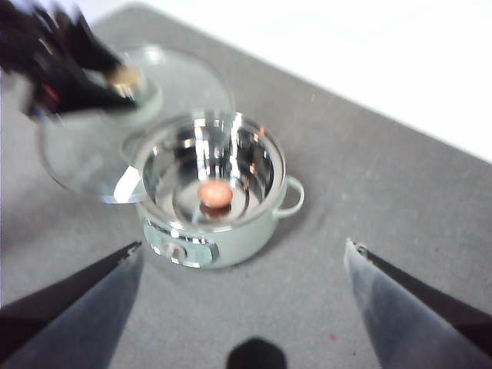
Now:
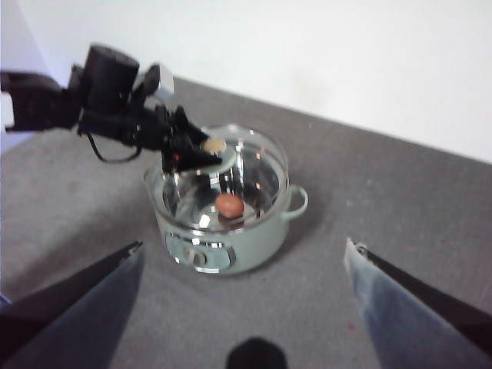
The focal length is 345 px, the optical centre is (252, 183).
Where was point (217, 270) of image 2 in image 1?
[197, 265]
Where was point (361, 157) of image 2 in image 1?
[364, 142]
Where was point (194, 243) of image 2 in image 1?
[173, 235]
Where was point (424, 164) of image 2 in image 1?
[429, 158]
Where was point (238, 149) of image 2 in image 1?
[235, 125]
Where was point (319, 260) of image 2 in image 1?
[307, 258]
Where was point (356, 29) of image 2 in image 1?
out of view
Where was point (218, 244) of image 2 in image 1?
[201, 240]
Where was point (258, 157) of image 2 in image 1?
[256, 139]
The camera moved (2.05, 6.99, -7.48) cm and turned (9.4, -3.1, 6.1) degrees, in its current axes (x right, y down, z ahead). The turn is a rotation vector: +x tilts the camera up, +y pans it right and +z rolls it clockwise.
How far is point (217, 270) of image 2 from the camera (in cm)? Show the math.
Same point in image 1: (197, 265)
Lens distortion: small
Corrected for the turn = (197, 265) rotated by (-9.4, 3.1, -6.1) degrees = (226, 332)
Shift in y = 332 - 270 = 62 px
Pixels from centre = 332 - 183 = 149 px
Depth = (focal length × move down - pixels from centre × move ahead) / shift = (345 × 6.99 - 149 × (-7.48)) / 62 = (2411.55 - (-1114.52)) / 62 = 3526.07 / 62 = 56.9 cm
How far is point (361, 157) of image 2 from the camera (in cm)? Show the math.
Same point in image 1: (364, 142)
Lens distortion: small
Corrected for the turn = (364, 142) rotated by (-9.4, 3.1, -6.1) degrees = (382, 186)
Shift in y = 186 - 157 = 29 px
Pixels from centre = 186 - 183 = 3 px
Depth = (focal length × move down - pixels from centre × move ahead) / shift = (345 × 6.99 - 3 × (-7.48)) / 29 = (2411.55 - (-22.44)) / 29 = 2433.99 / 29 = 83.9 cm
